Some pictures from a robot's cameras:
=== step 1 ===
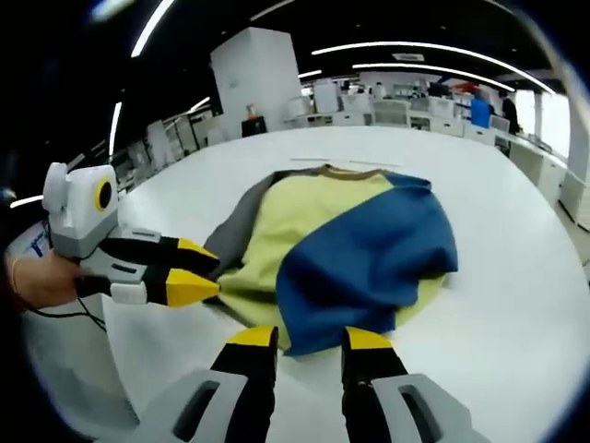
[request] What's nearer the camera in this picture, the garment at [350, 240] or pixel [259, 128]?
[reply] garment at [350, 240]
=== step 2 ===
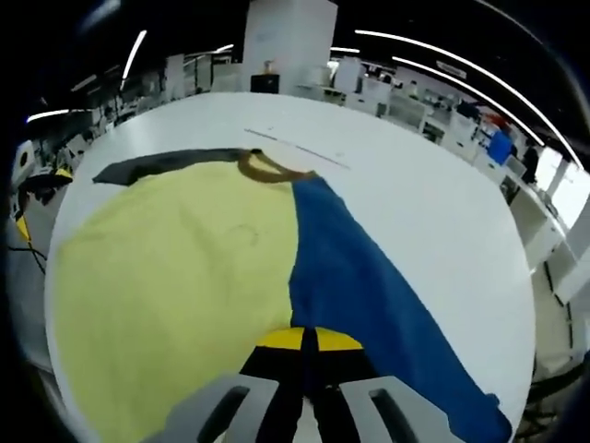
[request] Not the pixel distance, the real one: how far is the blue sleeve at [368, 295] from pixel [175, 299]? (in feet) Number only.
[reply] 0.5
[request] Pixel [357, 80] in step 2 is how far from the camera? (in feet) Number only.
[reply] 5.4
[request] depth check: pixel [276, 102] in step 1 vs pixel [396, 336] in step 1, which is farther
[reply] pixel [276, 102] in step 1
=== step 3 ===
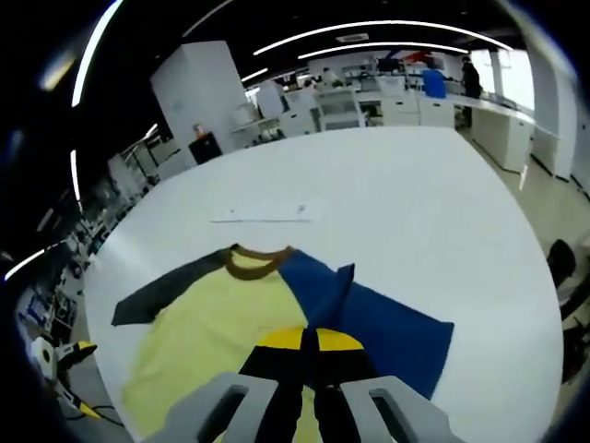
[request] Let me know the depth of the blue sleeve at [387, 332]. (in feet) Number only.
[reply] 0.6
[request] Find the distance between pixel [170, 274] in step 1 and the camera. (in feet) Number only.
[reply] 0.4
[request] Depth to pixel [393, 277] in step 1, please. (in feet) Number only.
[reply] 0.5
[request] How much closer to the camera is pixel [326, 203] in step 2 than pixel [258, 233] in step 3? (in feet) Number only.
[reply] 0.5
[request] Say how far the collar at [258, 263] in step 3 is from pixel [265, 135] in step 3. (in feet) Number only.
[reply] 9.4
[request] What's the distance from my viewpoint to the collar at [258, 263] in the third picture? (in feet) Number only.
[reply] 1.0
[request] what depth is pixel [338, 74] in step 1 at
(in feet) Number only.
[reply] 13.7
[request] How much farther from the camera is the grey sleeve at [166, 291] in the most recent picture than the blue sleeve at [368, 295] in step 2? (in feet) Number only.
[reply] 0.6
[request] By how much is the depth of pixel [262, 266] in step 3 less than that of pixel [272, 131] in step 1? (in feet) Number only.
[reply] 7.5
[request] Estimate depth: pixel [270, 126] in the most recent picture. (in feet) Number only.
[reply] 8.4
